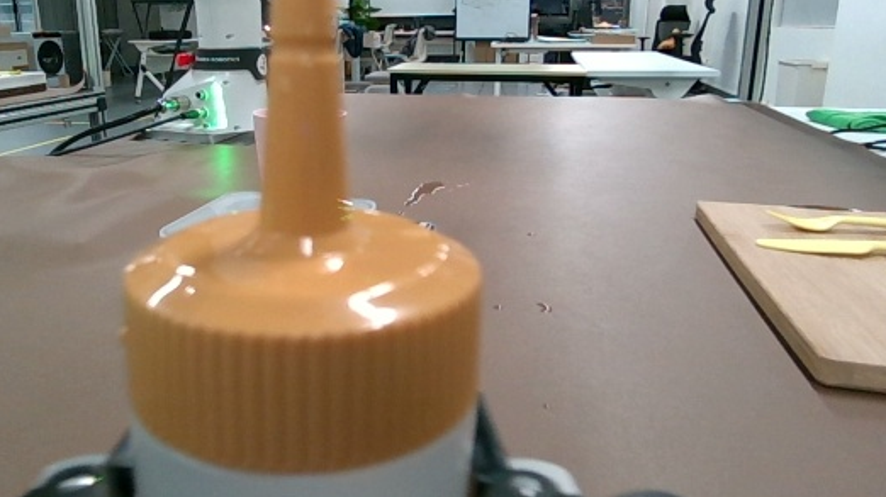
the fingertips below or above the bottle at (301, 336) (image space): below
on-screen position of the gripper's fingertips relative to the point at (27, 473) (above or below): above
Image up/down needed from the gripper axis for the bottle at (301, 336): up
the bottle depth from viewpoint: 8 cm
